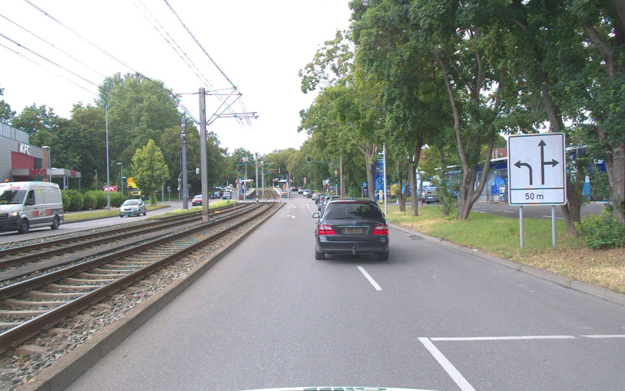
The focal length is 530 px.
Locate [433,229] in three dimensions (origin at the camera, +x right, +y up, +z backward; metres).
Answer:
(4.41, -1.34, -20.05)

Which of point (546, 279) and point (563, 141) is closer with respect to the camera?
point (546, 279)

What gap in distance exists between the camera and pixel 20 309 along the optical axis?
23.7 ft

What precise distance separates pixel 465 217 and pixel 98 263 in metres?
14.6

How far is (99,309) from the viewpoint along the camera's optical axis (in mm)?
6818

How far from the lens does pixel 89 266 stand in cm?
1079

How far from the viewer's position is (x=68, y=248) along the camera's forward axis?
16714mm

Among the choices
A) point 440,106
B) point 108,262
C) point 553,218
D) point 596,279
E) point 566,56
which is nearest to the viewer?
point 596,279

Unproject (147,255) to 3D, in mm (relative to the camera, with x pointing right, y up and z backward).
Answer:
(-4510, -1600, -13912)

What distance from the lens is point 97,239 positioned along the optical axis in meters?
20.1

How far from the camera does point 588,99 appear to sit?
10.5m

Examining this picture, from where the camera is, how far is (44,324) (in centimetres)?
571

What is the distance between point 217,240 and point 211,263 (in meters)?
6.16

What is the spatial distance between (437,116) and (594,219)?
12.3 metres

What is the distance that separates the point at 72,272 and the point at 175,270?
6.23 ft

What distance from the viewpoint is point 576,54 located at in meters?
11.2

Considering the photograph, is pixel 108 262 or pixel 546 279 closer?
pixel 546 279

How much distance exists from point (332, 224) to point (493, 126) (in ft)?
34.2

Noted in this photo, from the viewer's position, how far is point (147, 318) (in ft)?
20.8

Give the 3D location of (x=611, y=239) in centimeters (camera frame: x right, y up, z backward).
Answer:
(608, -94, -1087)

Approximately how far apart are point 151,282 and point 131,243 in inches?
320

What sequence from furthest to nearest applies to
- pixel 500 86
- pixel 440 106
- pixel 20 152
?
1. pixel 20 152
2. pixel 440 106
3. pixel 500 86

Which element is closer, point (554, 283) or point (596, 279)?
point (596, 279)
